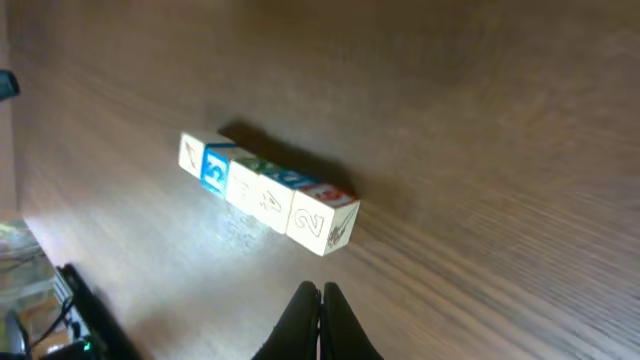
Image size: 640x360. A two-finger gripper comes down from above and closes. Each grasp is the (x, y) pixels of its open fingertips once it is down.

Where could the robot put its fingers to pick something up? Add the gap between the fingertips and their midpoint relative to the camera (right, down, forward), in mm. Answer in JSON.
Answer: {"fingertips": [[225, 204], [272, 137]], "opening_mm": 78, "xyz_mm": [-54, -4, 250]}

